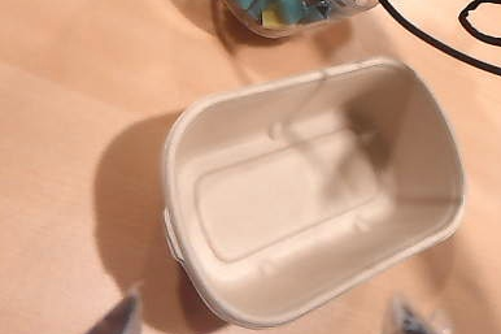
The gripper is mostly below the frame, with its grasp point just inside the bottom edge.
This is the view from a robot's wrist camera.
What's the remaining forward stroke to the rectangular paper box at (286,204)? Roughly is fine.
20 cm
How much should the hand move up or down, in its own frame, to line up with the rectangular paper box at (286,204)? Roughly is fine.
down 15 cm
